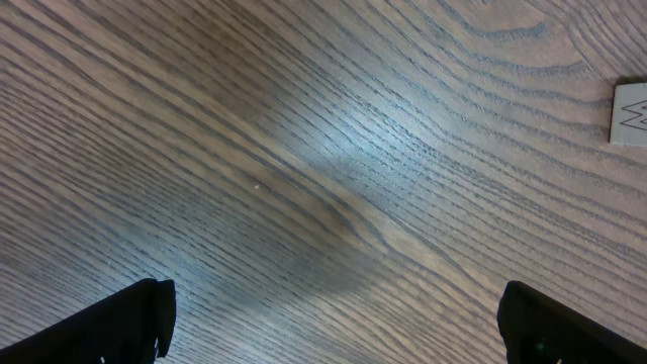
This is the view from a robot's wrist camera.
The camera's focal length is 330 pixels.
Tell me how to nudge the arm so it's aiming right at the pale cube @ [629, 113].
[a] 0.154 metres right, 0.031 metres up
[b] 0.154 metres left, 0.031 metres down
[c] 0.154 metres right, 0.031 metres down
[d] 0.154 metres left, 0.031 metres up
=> a
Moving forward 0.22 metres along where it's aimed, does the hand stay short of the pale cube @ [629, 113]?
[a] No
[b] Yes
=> a
